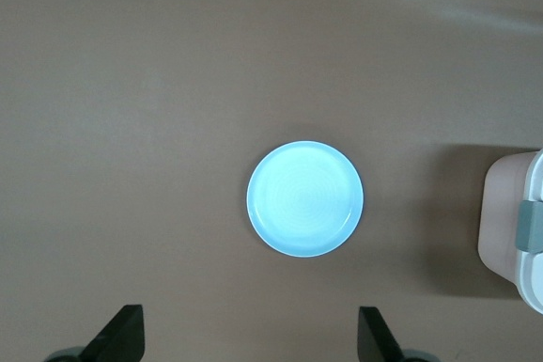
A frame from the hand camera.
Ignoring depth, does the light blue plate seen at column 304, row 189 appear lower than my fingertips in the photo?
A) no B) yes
A
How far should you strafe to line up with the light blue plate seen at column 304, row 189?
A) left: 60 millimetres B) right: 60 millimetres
B
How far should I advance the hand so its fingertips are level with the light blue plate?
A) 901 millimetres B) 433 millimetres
B
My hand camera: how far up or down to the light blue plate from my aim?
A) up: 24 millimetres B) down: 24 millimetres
A
